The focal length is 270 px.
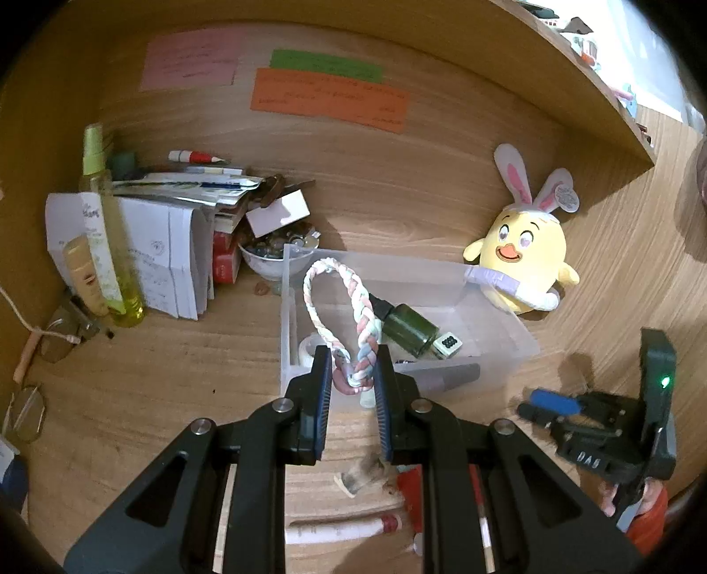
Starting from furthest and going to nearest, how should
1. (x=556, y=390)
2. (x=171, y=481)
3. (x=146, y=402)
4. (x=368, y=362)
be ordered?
(x=556, y=390) > (x=146, y=402) > (x=368, y=362) > (x=171, y=481)

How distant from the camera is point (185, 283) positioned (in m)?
0.237

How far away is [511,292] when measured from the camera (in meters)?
0.344

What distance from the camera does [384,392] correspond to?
0.278 ft

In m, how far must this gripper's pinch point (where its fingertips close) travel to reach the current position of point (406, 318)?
0.168

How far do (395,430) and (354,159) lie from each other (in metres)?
0.363

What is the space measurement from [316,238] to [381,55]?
0.275 meters

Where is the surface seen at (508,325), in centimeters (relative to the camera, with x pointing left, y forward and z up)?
(-18.6, 28.5, -4.8)

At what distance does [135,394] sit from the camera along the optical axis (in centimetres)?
17.7

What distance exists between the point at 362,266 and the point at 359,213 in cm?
12.6

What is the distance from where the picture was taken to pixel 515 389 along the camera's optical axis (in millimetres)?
281

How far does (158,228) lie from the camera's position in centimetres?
20.2

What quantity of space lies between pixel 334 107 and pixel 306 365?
12.53 inches

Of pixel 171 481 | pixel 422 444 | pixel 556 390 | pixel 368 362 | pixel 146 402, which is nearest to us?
pixel 171 481

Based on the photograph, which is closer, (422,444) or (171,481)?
(171,481)

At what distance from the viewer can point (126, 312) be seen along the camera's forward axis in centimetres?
22.5

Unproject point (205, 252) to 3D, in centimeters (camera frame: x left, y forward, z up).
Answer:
(15.9, 26.0, 3.5)

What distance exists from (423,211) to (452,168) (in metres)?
0.087

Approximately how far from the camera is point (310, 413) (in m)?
0.073

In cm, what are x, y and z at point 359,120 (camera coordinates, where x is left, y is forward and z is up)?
(-0.9, 32.2, 22.5)

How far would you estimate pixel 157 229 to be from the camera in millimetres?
203

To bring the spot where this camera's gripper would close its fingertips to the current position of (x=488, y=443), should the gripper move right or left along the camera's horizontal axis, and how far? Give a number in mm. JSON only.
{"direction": "right", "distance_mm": 39}

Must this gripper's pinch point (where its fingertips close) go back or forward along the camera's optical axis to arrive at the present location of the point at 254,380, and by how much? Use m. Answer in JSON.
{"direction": "forward", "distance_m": 0.103}

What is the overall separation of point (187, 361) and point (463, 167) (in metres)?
0.464

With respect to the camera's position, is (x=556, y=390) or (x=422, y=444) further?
(x=556, y=390)

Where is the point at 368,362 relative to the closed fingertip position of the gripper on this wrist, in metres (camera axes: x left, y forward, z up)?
(-0.007, -0.012, 0.000)

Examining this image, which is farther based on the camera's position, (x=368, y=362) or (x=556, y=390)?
(x=556, y=390)
